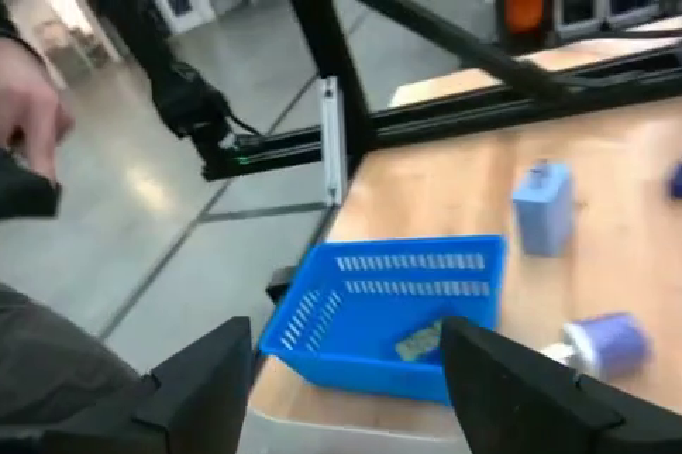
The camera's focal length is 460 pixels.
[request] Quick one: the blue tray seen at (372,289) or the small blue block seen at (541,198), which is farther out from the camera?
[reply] blue tray
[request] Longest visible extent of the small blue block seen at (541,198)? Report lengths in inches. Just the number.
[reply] 2.8
